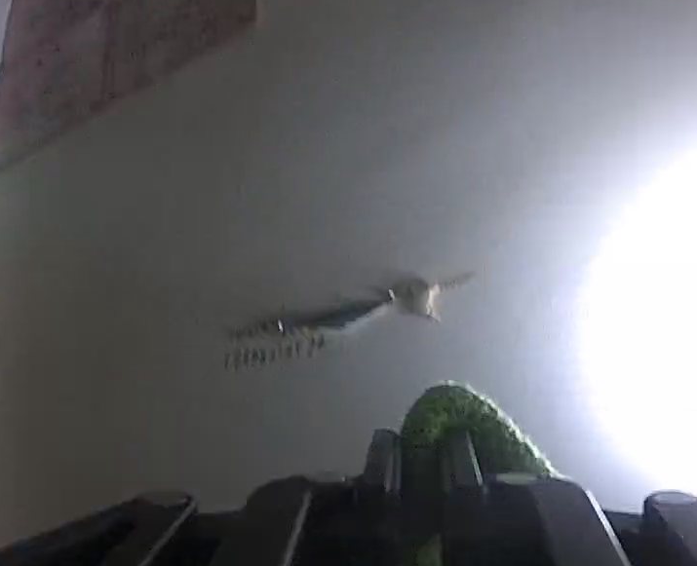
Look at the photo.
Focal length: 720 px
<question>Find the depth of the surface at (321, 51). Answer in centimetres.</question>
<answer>That's 89.4 cm.</answer>
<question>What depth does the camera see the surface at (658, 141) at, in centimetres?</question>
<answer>Estimated at 68.6 cm.</answer>
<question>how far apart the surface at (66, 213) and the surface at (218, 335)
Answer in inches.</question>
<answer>roughly 14.7 in</answer>
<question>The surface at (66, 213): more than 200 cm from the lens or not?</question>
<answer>no</answer>
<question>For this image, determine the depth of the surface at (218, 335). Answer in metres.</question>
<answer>The camera is 0.871 m from the surface at (218, 335).</answer>
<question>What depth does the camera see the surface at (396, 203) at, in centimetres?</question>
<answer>Estimated at 80.2 cm.</answer>
